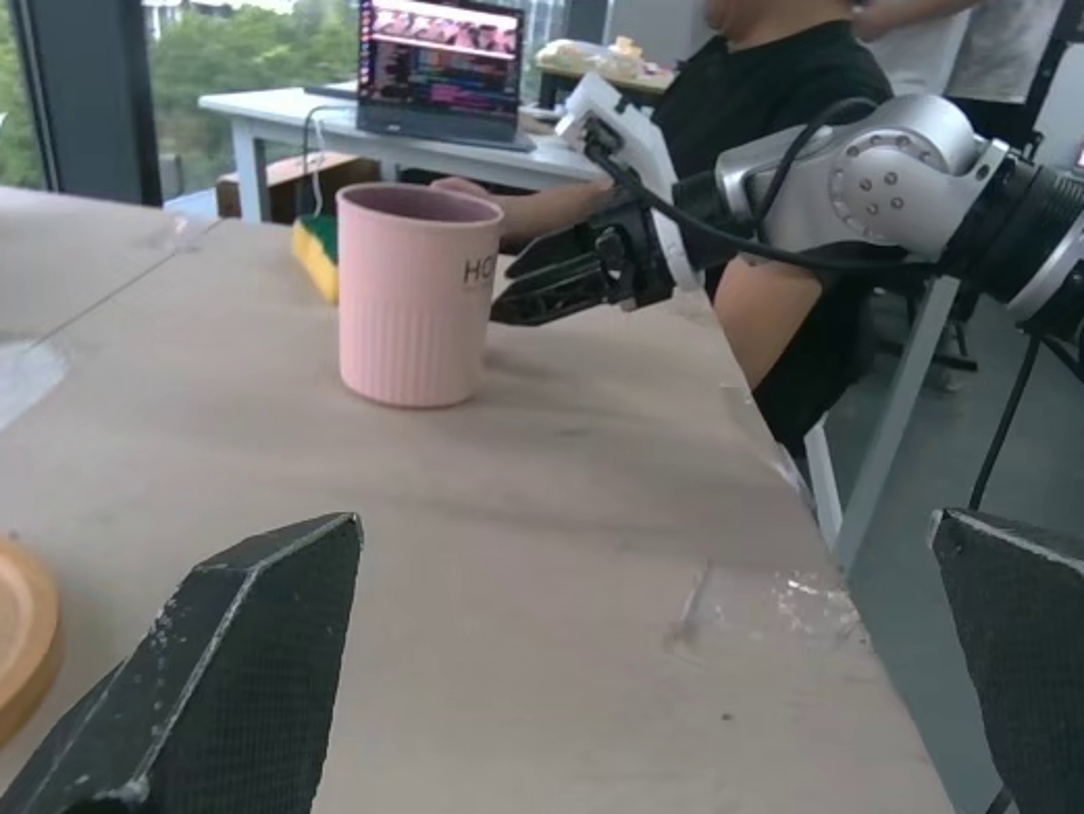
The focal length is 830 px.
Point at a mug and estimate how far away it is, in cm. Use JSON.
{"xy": [419, 290], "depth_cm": 36.4}
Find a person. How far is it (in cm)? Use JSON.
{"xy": [762, 113], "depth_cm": 87.1}
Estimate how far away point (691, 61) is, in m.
0.957
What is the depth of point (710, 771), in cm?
23.6
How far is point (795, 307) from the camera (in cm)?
84.2
